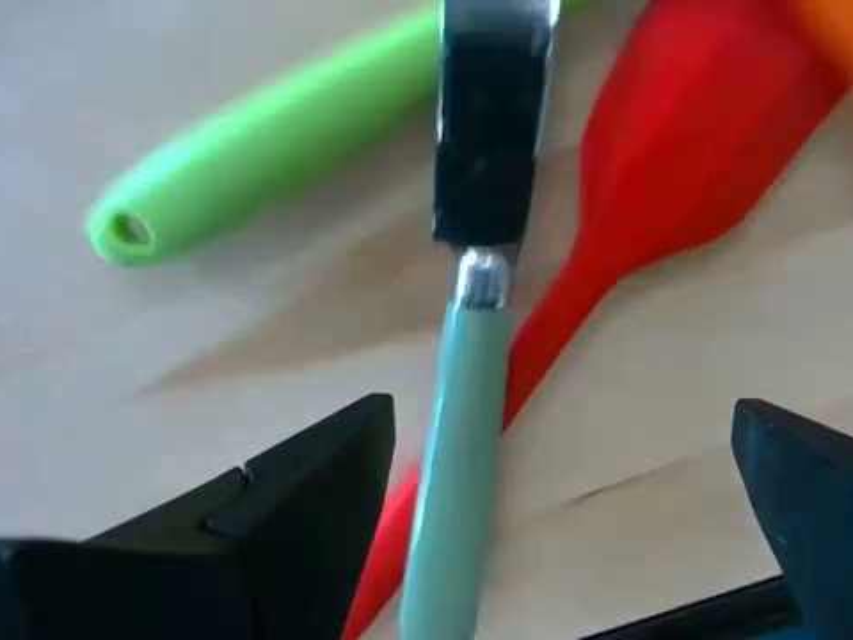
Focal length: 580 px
Input: As seen from the camera, a string stretched from the bright green handle to the gripper would run in which direction, right or left?
Output: Right.
Input: Because of the bright green handle, which side of the frame is the safe lane, right or left?
Output: Right.
